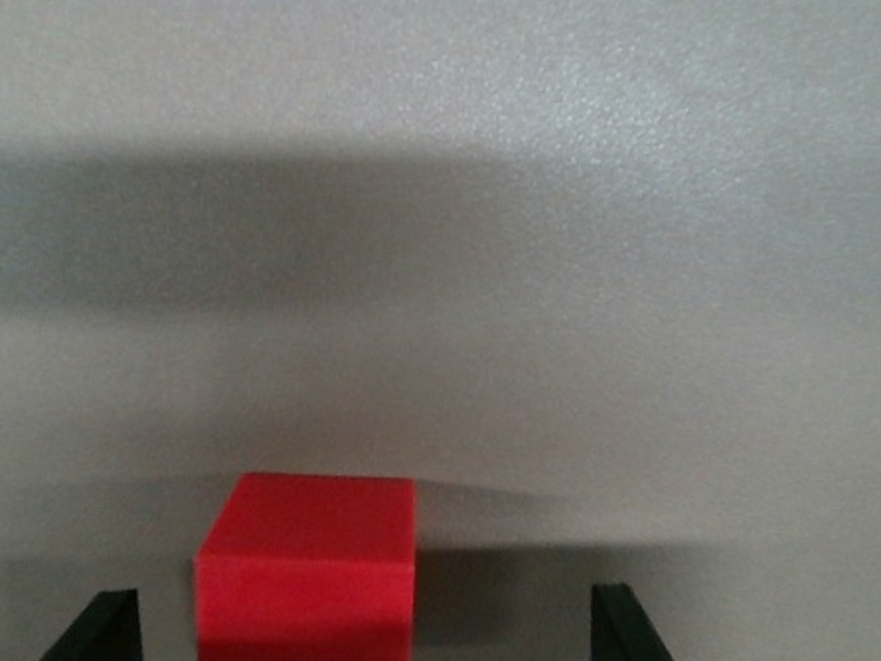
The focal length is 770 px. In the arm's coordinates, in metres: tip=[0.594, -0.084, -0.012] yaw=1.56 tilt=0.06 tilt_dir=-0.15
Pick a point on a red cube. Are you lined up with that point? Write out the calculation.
Red cube: at (309, 608)
Going straight down, the gripper lands at: (367, 600)
Error right in the picture ~ -0.006 m
Error up in the picture ~ 0.022 m
Picture right, in the arm's axes = (cos(yaw), sin(yaw)) = (cos(1.56), sin(1.56)) = (0.011, 1.000)
Picture up, in the arm's axes = (-sin(yaw), cos(yaw)) = (-1.000, 0.011)
Move = error right * picture right + error up * picture up = -0.006 * (0.011, 1.000) + 0.022 * (-1.000, 0.011) = (-0.022, -0.006) m
Target = tip + move = (0.594, -0.084) + (-0.022, -0.006) = (0.572, -0.090) m
Distance to move = sqrt((-0.022)**2 + (-0.006)**2) = 0.023 m
Lined up (within 0.02 m)? 0.023 >= 0.02, so no
